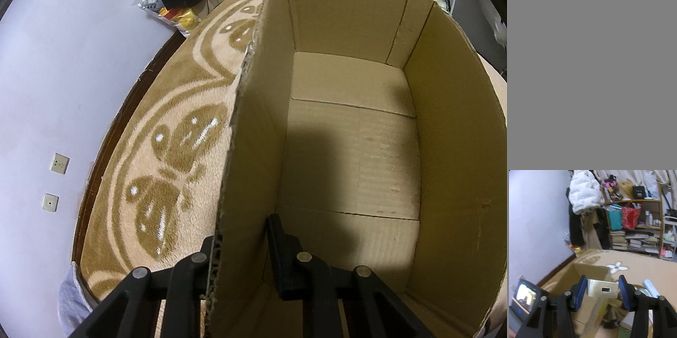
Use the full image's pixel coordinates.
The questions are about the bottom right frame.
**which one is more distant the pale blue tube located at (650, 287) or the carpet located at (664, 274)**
the carpet

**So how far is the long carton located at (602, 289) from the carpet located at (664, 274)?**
33.6 cm

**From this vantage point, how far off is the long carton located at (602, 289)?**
10.8 cm

